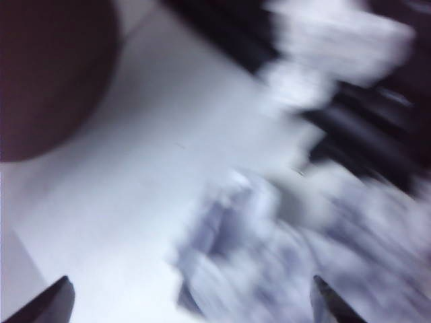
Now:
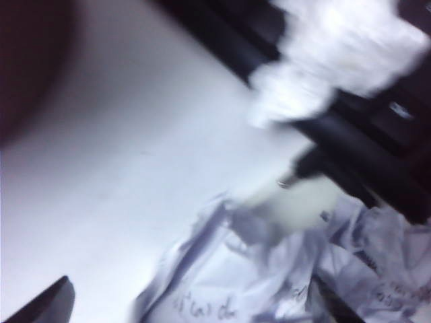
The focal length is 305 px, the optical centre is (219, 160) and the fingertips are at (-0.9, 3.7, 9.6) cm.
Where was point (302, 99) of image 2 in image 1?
[307, 92]
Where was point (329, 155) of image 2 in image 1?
[336, 141]
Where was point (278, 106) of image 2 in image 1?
[286, 98]
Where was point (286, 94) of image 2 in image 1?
[293, 88]
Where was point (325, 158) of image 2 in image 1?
[333, 145]
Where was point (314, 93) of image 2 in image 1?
[317, 85]
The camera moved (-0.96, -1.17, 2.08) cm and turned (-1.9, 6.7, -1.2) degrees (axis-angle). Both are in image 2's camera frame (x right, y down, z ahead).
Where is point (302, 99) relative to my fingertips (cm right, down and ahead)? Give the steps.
Match in image 1: (307, 92)
Lens distortion: small
With the camera's turn undone = (307, 92) rotated by (1.9, -6.7, 1.2) degrees = (271, 85)
Parallax in x = 271 - 302 = -31 px
Pixels from centre = 271 - 219 = 52 px
Depth = (focal length × move right - pixels from centre × move ahead) / parallax = (305 × (-0.96) - 52 × 2.08) / (-31) = (-292.8 - 108.16) / (-31) = -400.96 / (-31) = 12.9 cm
Right of the camera = (x - centre x) × depth / focal length = (302 - 219) × 12.9 / 305 = 3.5 cm
Down from the camera = (y - centre y) × depth / focal length = (99 - 160) × 12.9 / 305 = -2.6 cm
Offset = (right, down, depth) - fingertips = (3.5, -2.6, 12.9) - (-0.9, 3.7, 9.6) = (4.4, -6.3, 3.3) cm
Between the fingers? no
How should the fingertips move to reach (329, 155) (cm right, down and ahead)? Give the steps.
Match in image 1: (336, 141)
Lens distortion: small
With the camera's turn undone = (336, 141) rotated by (1.9, -6.7, 1.2) degrees = (297, 134)
Parallax in x = 297 - 329 = -32 px
Pixels from centre = 297 - 219 = 78 px
Depth = (focal length × move right - pixels from centre × move ahead) / parallax = (305 × (-0.96) - 78 × 2.08) / (-32) = (-292.8 - 162.24) / (-32) = -455.04 / (-32) = 14.2 cm
Right of the camera = (x - centre x) × depth / focal length = (329 - 219) × 14.2 / 305 = 5.1 cm
Down from the camera = (y - centre y) × depth / focal length = (155 - 160) × 14.2 / 305 = -0.2 cm
Offset = (right, down, depth) - fingertips = (5.1, -0.2, 14.2) - (-0.9, 3.7, 9.6) = (6.0, -3.9, 4.6) cm
Between the fingers? no
